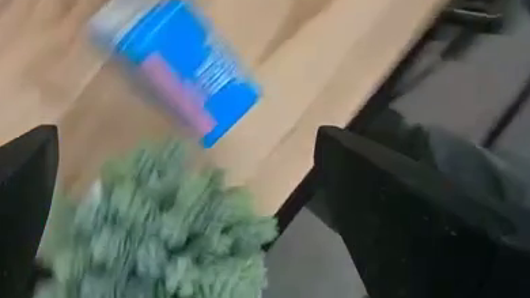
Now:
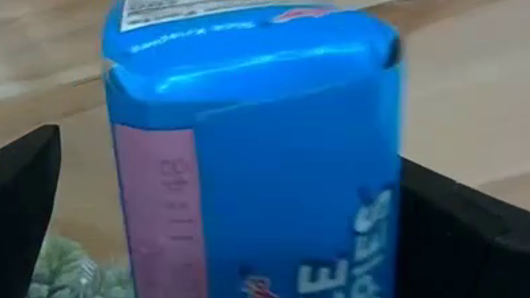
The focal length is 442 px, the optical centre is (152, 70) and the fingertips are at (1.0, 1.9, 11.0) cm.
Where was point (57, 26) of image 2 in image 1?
[65, 63]
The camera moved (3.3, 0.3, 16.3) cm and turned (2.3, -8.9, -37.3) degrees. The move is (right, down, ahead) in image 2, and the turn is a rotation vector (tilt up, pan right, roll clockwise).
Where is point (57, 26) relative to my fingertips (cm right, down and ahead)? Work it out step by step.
Same point in image 1: (65, 63)
Lens distortion: small
With the camera's turn undone = (65, 63) rotated by (-2.3, 8.9, 37.3) degrees = (146, 51)
Disparity in x = 146 − 57 = 89 px
Pixels from centre = 146 − 152 = -6 px
Depth = (focal length × move right − pixels from centre × move ahead) / disparity = (442 × 3.3 − (-6) × 16.3) / 89 = (1458.6 − (-97.8)) / 89 = 1556.4 / 89 = 17.5 cm
Right of the camera = (x − centre x) × depth / focal length = (57 − 152) × 17.5 / 442 = -3.8 cm
Down from the camera = (y − centre y) × depth / focal length = (26 − 70) × 17.5 / 442 = -1.7 cm
From the fingertips = (right, down, depth) − fingertips = (-3.8, -1.7, 17.5) − (1.0, 1.9, 11.0) = (-4.8, -3.6, 6.5) cm
If I closed now, would that point be between the fingertips? no
